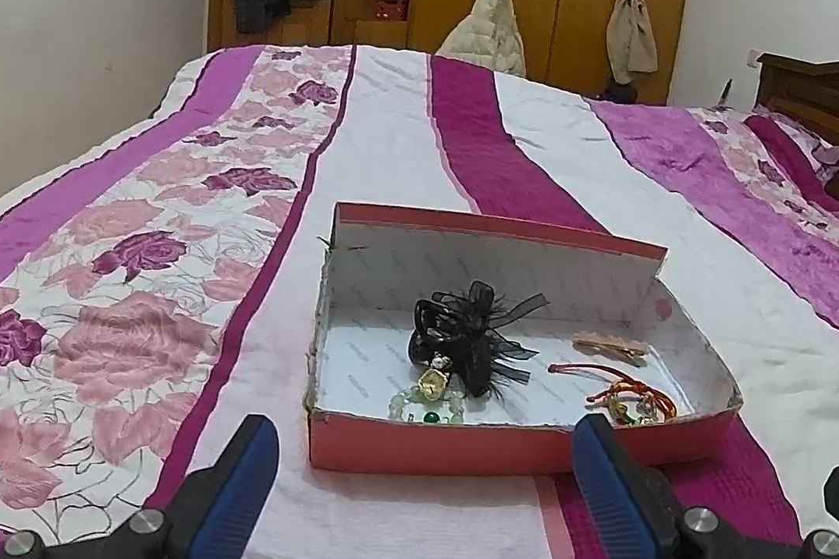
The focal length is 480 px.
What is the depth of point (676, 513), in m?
0.071
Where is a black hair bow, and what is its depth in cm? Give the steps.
Location: (456, 328)
Opposite edges: (464, 387), (486, 283)
Size in the image = sqrt((486 - 464)**2 + (387 - 283)**2) = 106 px
Real size ~ 7.3 cm
Distance = focal length * real size / size in the image = 480 * 7.3 / 106 = 33.1 cm
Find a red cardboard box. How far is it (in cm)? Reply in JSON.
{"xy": [391, 258], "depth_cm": 35.4}
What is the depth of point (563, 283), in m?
0.379
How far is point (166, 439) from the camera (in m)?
0.238
